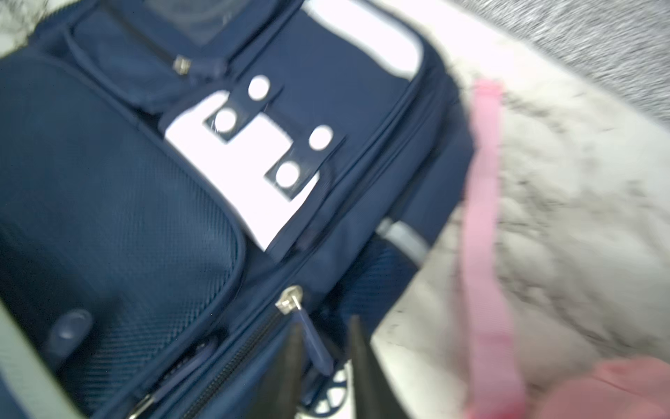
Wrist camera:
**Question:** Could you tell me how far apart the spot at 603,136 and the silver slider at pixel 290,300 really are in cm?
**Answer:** 31.5 centimeters

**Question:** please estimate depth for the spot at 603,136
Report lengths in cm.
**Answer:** 22.1 centimeters

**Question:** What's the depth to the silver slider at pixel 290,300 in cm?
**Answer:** 13.0 centimeters

